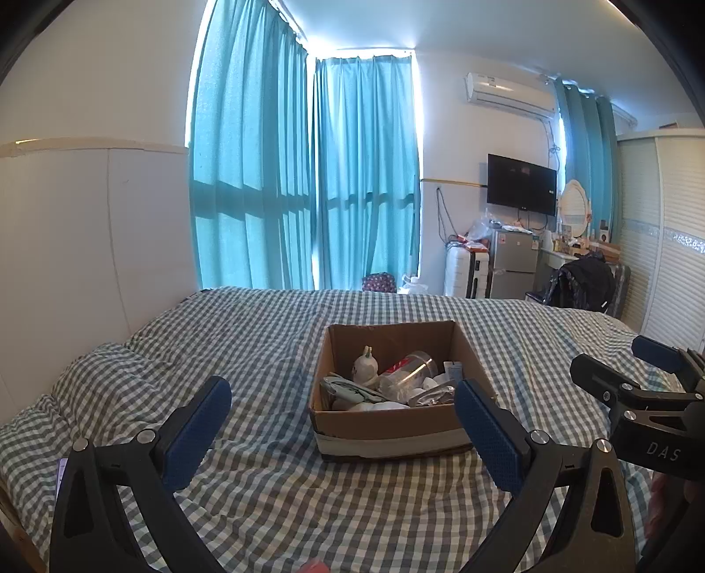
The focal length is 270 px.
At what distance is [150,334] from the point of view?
543 mm

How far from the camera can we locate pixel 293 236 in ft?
5.94

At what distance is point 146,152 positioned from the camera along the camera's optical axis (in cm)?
51.1

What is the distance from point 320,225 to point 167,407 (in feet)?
7.02

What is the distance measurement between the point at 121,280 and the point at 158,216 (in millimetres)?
219

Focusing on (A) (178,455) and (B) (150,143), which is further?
(B) (150,143)

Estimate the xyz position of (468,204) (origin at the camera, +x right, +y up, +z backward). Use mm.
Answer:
(1066, 826, -2007)

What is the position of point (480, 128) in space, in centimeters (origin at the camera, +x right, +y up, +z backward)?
(118.9, 149.2, -174.6)

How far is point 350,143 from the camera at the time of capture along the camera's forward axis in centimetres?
210.4

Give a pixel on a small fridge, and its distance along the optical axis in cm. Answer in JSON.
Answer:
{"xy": [513, 264], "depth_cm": 173.6}

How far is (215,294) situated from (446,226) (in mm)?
1946

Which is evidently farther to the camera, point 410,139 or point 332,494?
point 410,139

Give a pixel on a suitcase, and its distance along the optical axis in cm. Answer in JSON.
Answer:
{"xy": [465, 275], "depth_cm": 181.9}

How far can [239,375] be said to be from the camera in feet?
1.49

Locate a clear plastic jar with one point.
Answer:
(407,367)

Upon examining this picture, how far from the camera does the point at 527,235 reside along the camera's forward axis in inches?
65.33

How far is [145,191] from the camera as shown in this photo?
549mm

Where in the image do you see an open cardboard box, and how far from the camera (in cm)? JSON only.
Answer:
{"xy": [387, 429], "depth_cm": 27.5}

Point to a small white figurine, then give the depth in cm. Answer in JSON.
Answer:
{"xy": [365, 367], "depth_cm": 41.6}

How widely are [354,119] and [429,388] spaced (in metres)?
2.41

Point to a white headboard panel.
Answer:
(87, 247)

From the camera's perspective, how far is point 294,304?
2.416 feet

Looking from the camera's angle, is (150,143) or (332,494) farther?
(150,143)
